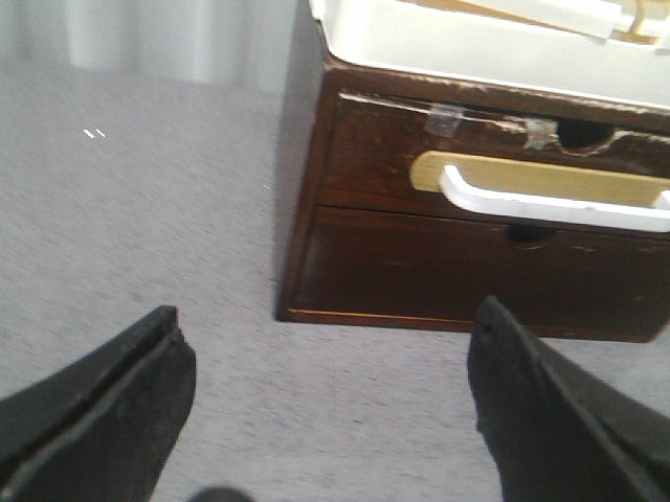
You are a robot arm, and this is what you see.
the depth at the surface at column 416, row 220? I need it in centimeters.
35.2 centimeters
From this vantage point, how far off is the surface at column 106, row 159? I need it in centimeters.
53.6 centimeters
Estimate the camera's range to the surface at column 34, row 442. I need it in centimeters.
6.3 centimeters
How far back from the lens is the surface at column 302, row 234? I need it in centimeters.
35.5 centimeters
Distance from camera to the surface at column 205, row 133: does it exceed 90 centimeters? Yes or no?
no
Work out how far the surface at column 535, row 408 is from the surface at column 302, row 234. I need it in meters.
0.275 meters
